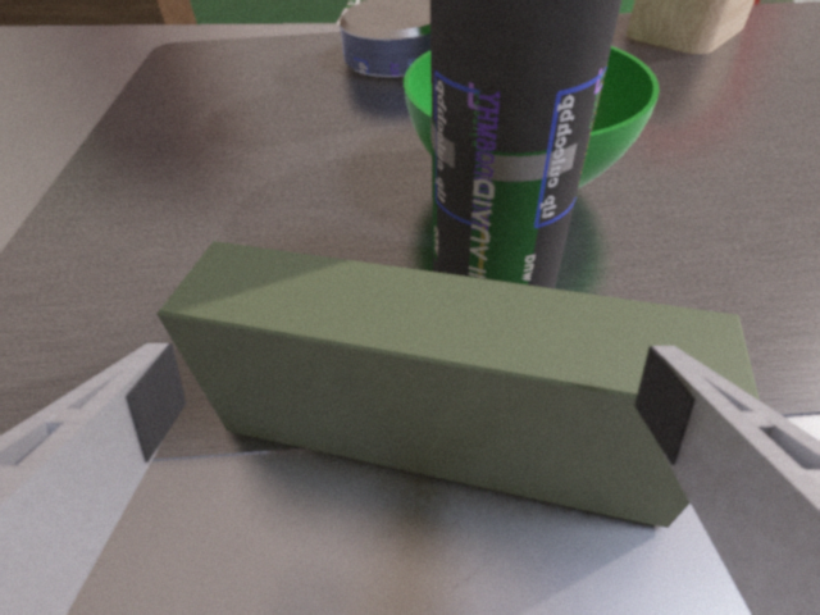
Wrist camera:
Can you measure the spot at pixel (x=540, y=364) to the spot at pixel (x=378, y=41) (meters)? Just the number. 0.323
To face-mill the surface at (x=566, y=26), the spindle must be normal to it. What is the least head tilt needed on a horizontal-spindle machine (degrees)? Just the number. 0
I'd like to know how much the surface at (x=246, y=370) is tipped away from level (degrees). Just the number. 90
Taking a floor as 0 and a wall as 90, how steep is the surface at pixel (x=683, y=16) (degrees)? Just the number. 90
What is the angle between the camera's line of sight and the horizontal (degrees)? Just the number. 47
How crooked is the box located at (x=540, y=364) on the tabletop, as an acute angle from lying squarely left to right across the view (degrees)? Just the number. 14
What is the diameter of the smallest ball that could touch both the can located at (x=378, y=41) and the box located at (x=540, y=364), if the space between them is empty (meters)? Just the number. 0.266
